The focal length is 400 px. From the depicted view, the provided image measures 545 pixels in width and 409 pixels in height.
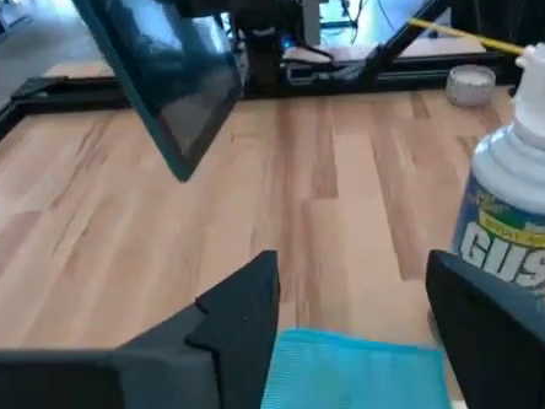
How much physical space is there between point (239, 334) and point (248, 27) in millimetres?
541

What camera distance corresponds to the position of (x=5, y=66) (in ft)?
10.62

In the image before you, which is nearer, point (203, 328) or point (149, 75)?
point (203, 328)

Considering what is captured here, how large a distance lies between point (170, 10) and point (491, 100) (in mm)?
458

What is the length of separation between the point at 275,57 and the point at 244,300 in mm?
552

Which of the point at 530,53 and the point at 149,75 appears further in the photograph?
the point at 149,75

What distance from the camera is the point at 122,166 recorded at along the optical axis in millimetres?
525

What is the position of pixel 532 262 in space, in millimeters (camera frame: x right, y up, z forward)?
(138, -31, 195)

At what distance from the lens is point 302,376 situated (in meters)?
0.27

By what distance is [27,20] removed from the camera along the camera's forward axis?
13.093 feet

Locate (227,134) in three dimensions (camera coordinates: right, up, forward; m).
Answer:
(-0.058, 0.095, 0.548)

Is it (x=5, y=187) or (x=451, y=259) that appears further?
(x=5, y=187)

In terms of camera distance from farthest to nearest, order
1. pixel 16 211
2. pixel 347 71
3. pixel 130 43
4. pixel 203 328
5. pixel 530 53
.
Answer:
1. pixel 347 71
2. pixel 16 211
3. pixel 130 43
4. pixel 530 53
5. pixel 203 328

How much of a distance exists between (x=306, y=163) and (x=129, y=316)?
0.816ft

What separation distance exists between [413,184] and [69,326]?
0.36 meters

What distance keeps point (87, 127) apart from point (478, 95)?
1.809 ft

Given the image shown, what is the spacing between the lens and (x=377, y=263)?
1.175 ft

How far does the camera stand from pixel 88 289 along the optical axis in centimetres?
38.7

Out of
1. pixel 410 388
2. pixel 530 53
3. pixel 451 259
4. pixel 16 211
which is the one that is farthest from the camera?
pixel 16 211

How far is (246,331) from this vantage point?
0.233 feet

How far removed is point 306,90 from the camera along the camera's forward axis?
1.931 ft

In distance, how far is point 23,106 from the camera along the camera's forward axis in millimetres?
650

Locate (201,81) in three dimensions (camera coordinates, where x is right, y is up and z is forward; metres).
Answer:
(-0.047, 0.083, 0.275)
